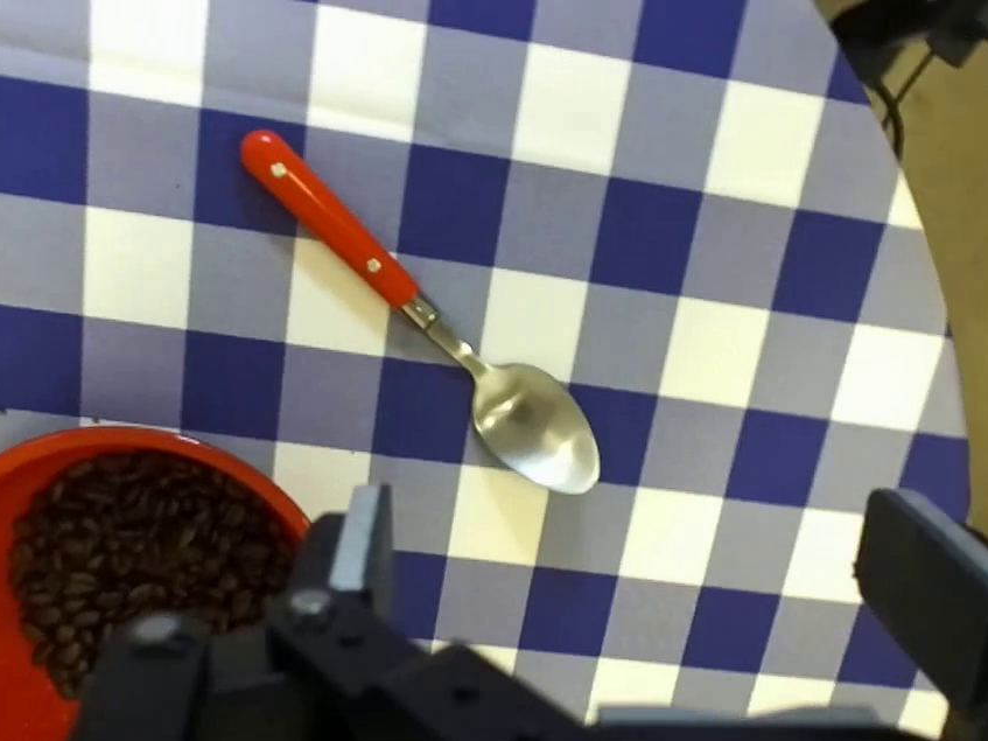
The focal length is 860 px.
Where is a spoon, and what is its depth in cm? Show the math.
Pixel: (531, 421)
Edges: (246, 137), (593, 485)
Size in the image = √((593 − 246)² + (485 − 137)²) = 491 px
True size ≈ 20.0 cm
Distance from the camera = focal length × true size / size in the image = 860 × 20.0 / 491 = 35.0 cm
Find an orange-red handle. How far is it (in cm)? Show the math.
Pixel: (271, 161)
Edges: (246, 136), (410, 300)
Size in the image = √((410 − 246)² + (300 − 136)²) = 232 px
True size ≈ 8.6 cm
Distance from the camera = focal length × true size / size in the image = 860 × 8.6 / 232 = 31.9 cm
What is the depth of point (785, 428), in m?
0.380
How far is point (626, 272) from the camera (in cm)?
35.4
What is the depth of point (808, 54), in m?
0.335
